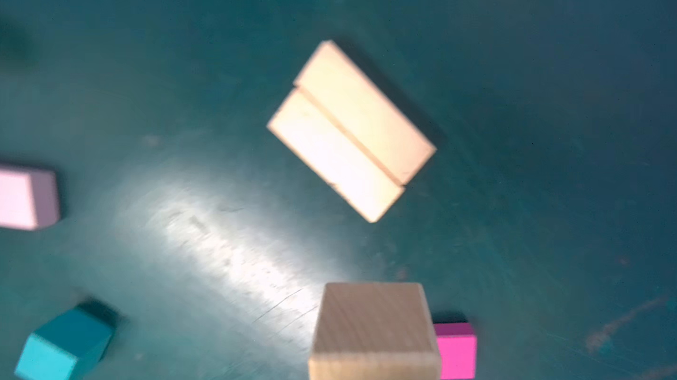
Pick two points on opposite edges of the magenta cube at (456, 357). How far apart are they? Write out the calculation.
Physical size ~ 3.3 cm
Endpoints: (455, 323), (457, 379)
Apparent size = sqrt((457 - 455)**2 + (379 - 323)**2) = 56 px
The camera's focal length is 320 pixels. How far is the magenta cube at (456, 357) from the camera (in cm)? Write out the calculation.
Depth = focal length * physical size / apparent size = 320 * 3.3 / 56 = 18.9 cm
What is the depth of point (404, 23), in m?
0.164
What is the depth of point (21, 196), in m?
0.179
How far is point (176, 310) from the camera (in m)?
0.211
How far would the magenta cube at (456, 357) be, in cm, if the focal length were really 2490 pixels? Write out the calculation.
Depth = focal length * physical size / apparent size = 2490 * 3.3 / 56 = 146.7 cm
